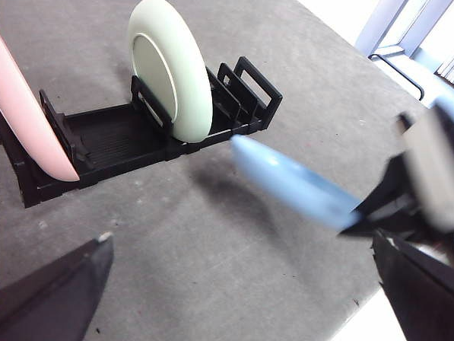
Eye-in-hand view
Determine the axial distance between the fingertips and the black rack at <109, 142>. approximately 37.3 cm
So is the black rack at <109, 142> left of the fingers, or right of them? left
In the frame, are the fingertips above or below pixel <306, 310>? above
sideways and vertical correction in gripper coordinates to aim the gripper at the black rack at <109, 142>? 19.6 cm left, 8.3 cm down
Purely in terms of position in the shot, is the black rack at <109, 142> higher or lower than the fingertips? higher
